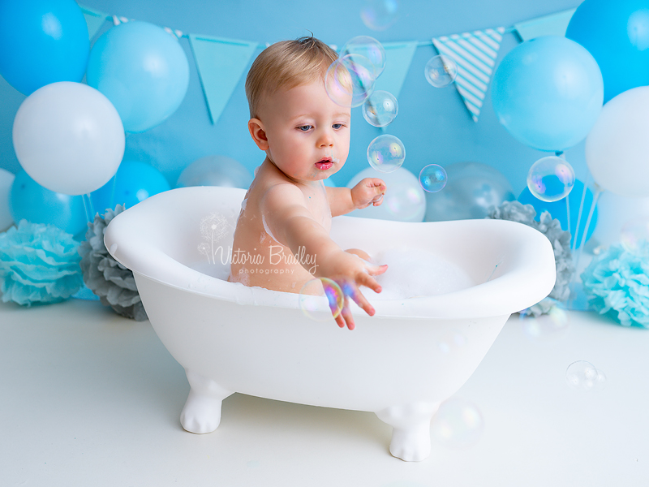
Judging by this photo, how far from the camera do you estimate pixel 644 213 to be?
262 centimetres

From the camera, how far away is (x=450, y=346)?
1.23 metres

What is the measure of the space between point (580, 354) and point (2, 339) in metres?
1.94

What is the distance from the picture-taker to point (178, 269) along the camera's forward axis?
4.15ft

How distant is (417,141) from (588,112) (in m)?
1.10

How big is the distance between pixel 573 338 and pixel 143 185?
1.96 metres

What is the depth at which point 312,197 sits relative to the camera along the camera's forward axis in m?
1.47

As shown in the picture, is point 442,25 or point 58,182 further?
point 442,25

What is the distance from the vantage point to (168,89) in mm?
2459

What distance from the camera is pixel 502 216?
2.25 metres

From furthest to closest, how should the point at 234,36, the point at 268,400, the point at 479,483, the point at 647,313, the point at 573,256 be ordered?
the point at 234,36, the point at 573,256, the point at 647,313, the point at 268,400, the point at 479,483

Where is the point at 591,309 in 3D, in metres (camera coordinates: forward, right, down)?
(2.30, 1.08, 0.27)

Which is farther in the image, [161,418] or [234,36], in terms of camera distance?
[234,36]

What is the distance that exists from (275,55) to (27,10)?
150 cm

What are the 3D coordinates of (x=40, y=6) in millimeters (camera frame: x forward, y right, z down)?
(2253, -1131, -941)

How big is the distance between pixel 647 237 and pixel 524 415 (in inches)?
42.5

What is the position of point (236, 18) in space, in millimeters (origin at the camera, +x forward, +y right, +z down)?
(2939, -456, -1166)

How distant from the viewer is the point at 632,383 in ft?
5.77

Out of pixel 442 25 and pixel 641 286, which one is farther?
pixel 442 25

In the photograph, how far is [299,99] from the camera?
128 cm

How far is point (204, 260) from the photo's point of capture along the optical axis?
180cm

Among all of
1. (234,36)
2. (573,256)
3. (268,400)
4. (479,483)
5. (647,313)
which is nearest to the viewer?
(479,483)

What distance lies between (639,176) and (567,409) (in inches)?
40.1
